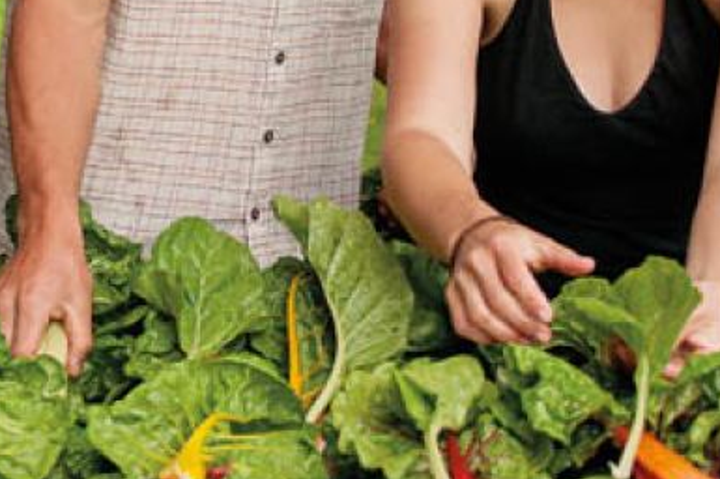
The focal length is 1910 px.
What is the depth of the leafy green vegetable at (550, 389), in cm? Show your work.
Edges: (503, 347), (612, 418)
True size ≈ 11.3 cm
Size in pixels = √((612 - 503)² + (418 - 347)²) = 130 px
Depth = focal length × true size / size in pixels = 1910 × 11.3 / 130 = 166.0 cm
